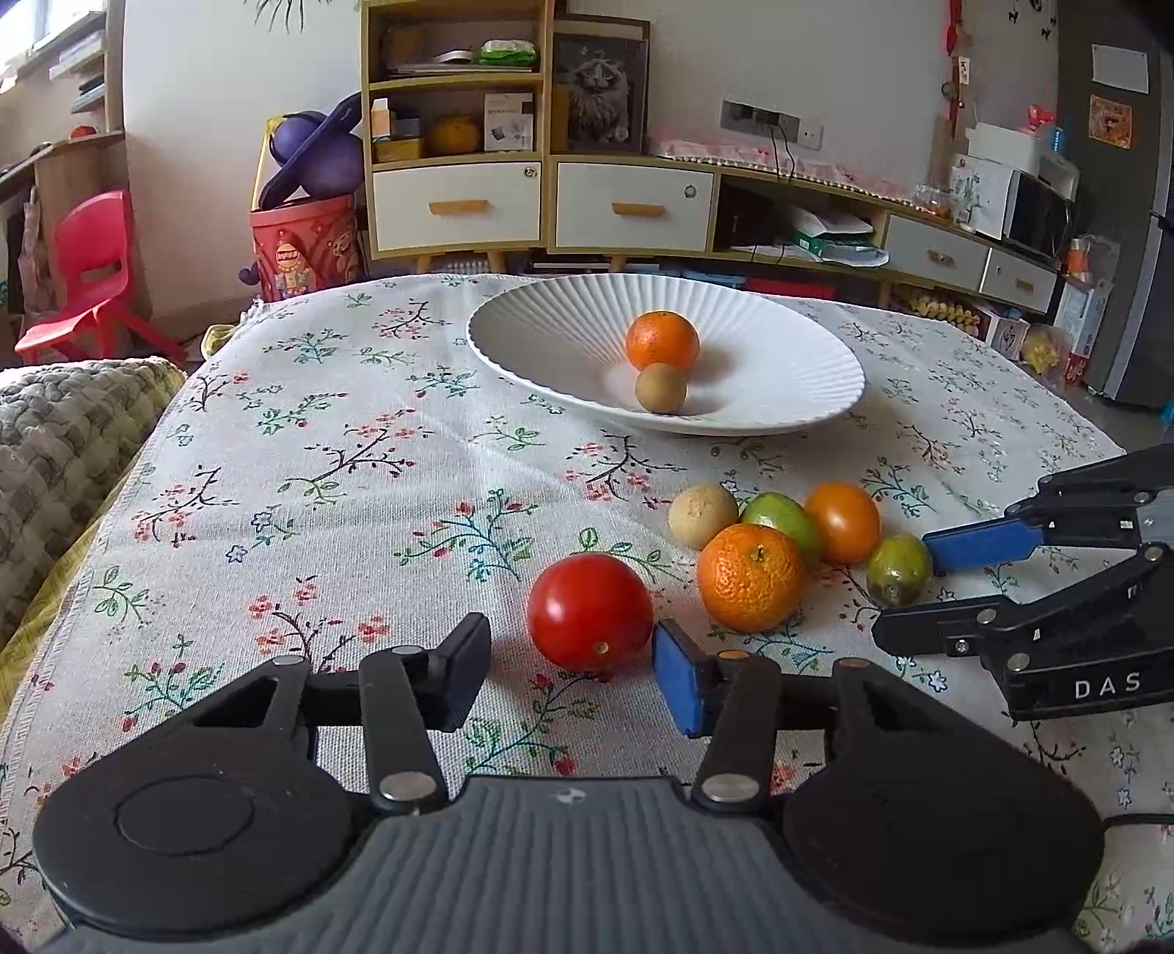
Measured across, the red tomato at (588, 614) comes to 3.5 cm.
The image puts the partly hidden orange fruit at (752, 574) at a depth of 16.2 cm.
The distance from the white ribbed plate at (768, 372) to the red tomato at (588, 614) is 21.2 cm.
The z-distance from the camera to the white ribbed plate is 29.4 cm.
